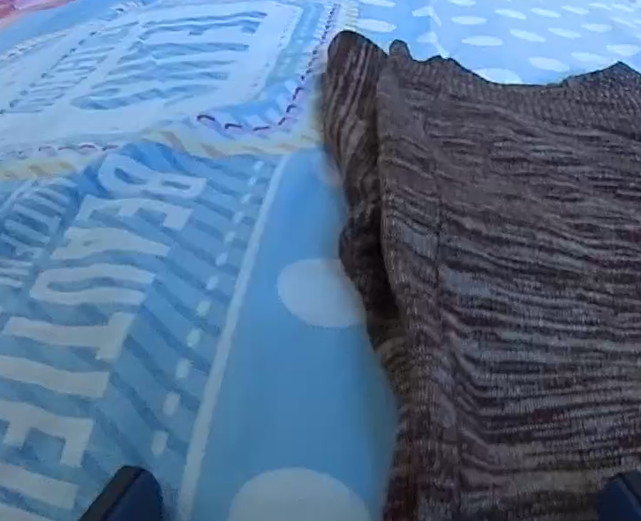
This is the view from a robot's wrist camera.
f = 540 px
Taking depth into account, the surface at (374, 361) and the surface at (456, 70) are 0.19 m apart.
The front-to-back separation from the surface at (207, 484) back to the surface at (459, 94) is 0.13 m.
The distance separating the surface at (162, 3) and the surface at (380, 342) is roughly 0.45 m.
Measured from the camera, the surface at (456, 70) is 0.27 m away.
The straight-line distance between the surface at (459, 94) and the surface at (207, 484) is 0.21 m.
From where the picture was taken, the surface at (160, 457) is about 0.11 m away.
